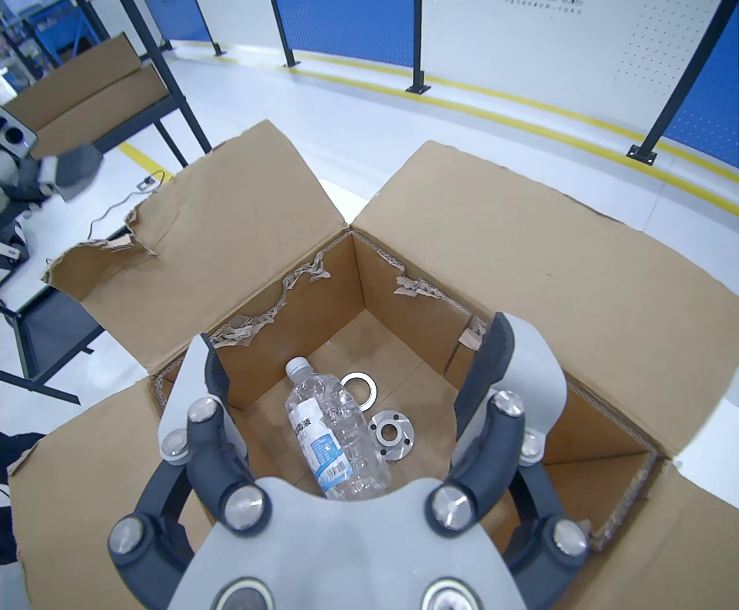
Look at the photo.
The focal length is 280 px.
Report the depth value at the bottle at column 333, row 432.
28.5 cm.
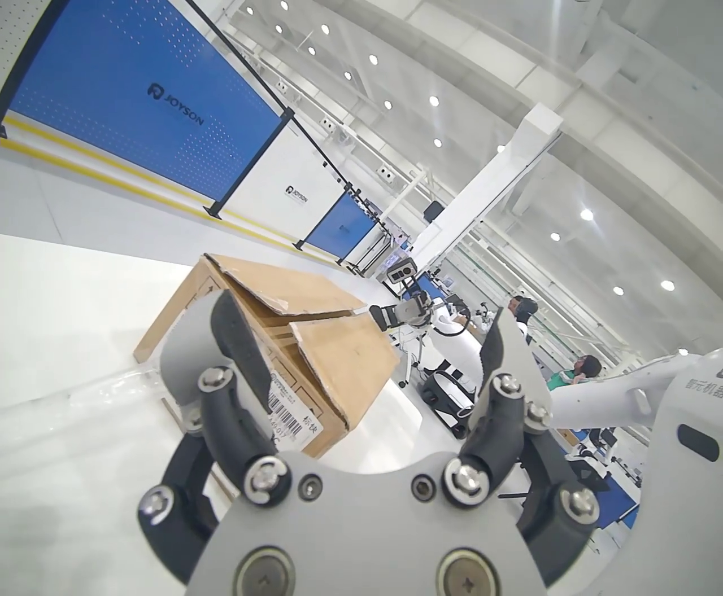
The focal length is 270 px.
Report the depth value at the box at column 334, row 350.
33.0 cm.
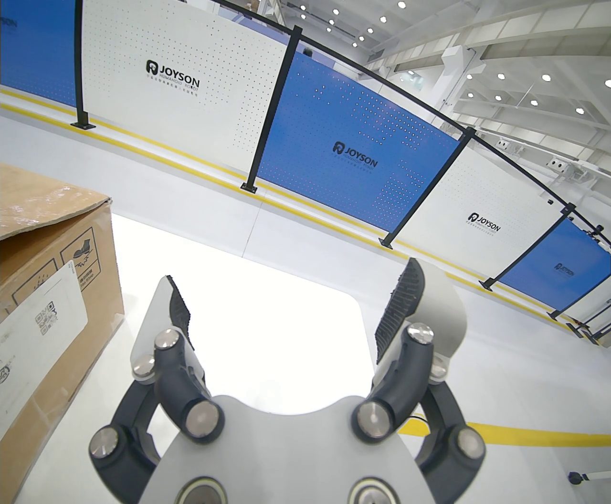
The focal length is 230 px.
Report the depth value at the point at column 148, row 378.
7.6 cm.
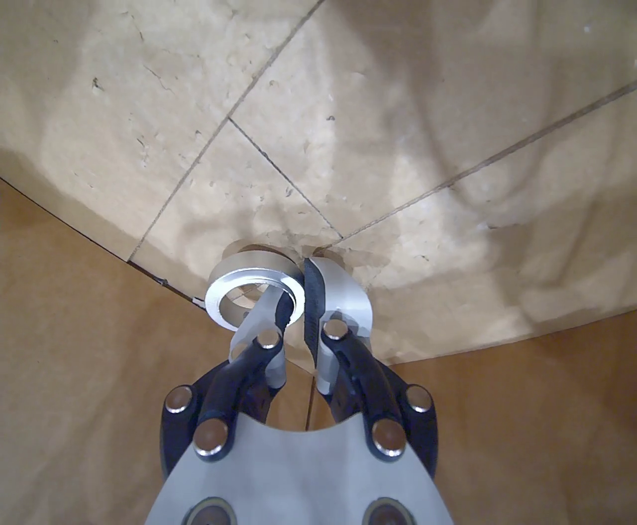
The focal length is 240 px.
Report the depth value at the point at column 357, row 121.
7.0 cm.
